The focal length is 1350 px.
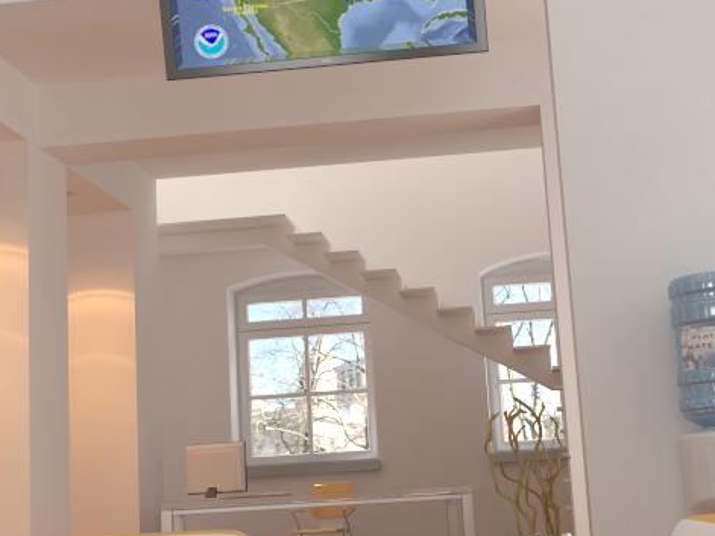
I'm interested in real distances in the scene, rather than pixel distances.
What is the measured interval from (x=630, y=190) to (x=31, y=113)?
14.2ft

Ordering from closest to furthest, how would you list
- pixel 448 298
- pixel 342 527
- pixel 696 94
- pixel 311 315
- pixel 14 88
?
pixel 696 94, pixel 14 88, pixel 342 527, pixel 448 298, pixel 311 315

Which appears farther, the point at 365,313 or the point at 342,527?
the point at 365,313

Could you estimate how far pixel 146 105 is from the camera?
8452 millimetres

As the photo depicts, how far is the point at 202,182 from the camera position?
1246cm

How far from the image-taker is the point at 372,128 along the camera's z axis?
8.47 m

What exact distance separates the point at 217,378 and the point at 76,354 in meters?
2.03

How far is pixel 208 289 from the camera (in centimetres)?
1230

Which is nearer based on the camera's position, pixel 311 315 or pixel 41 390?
pixel 41 390

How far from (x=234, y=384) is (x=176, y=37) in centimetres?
688

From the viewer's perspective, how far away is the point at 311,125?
328 inches

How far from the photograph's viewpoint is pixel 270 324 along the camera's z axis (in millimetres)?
12519

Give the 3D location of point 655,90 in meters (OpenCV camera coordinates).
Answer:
(1.24, -0.74, 5.58)

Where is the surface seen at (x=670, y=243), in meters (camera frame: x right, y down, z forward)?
(1.27, -0.10, 5.47)

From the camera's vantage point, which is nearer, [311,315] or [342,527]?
[342,527]

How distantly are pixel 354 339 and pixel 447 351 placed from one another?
7.86ft

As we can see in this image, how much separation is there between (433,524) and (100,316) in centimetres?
348

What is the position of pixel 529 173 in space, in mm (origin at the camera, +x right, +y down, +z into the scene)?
(1545, -848, 12083)

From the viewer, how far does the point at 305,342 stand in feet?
40.9

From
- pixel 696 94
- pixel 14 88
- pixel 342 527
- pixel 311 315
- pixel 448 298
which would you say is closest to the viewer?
pixel 696 94

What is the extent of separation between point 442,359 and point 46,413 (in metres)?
4.49

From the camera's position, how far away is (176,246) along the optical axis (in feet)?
38.4

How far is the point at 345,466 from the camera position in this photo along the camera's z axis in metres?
11.8
